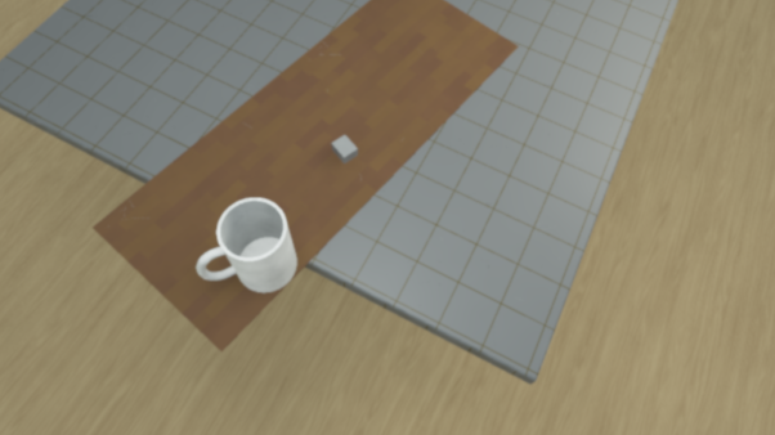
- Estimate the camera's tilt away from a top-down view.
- 25°.
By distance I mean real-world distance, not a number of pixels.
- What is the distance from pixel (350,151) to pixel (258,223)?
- 170mm.
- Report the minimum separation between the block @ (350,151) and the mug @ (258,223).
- 138mm.
